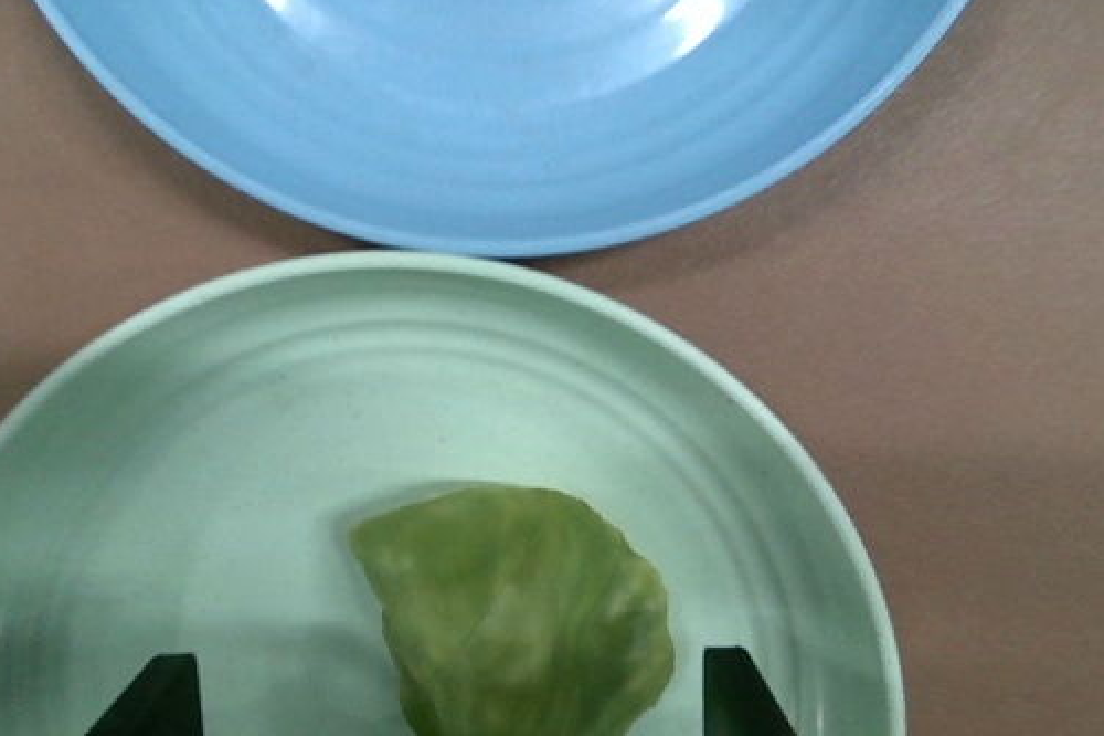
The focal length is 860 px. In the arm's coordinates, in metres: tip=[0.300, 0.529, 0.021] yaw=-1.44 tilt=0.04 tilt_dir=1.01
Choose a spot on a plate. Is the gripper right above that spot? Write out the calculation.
Plate: at (131, 480)
Where the gripper would land: (455, 661)
Error right in the image: about -0.068 m
Error up in the image: about 0.032 m
Image right, in the arm's axes = (cos(yaw), sin(yaw)) = (cos(-1.44), sin(-1.44)) = (0.130, -0.991)
Image up, in the arm's axes = (-sin(yaw), cos(yaw)) = (0.991, 0.130)
Move = error right * image right + error up * image up = -0.068 * (0.130, -0.991) + 0.032 * (0.991, 0.130) = (0.023, 0.072) m
Target = tip + move = (0.300, 0.529) + (0.023, 0.072) = (0.323, 0.601) m
Length of the move = sqrt(0.023^2 + 0.072^2) = 0.076 m
Lined up (within 0.02 m)? 0.076 >= 0.02, so no
